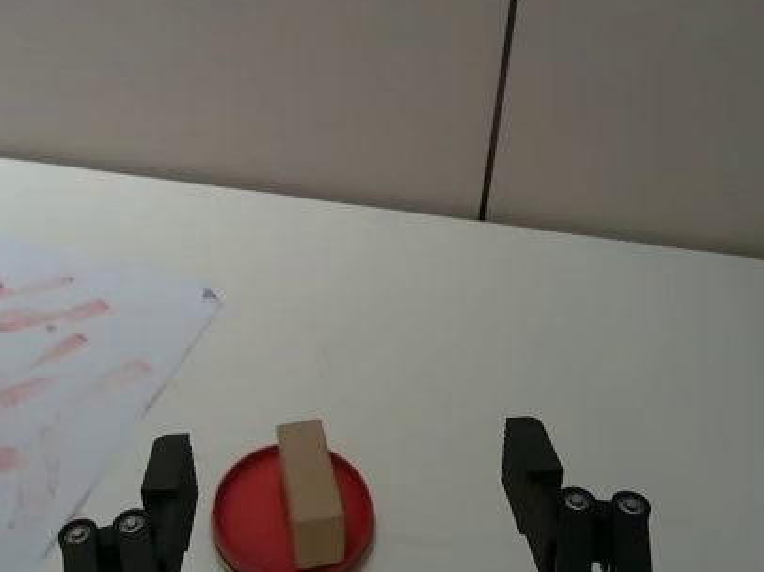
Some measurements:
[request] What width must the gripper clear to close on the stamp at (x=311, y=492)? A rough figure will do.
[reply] 19 millimetres
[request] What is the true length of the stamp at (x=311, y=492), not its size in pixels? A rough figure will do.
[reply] 53 millimetres
